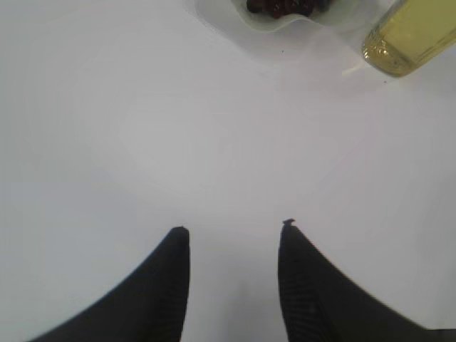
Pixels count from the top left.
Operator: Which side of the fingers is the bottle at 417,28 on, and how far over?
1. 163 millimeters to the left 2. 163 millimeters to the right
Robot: 2
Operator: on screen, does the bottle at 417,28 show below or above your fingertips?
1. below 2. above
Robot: 2
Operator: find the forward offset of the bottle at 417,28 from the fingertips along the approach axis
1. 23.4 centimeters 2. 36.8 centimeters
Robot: 1
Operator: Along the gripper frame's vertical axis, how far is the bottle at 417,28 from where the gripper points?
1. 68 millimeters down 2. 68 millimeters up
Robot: 2
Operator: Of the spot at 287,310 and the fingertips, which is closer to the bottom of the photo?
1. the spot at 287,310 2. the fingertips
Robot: 1
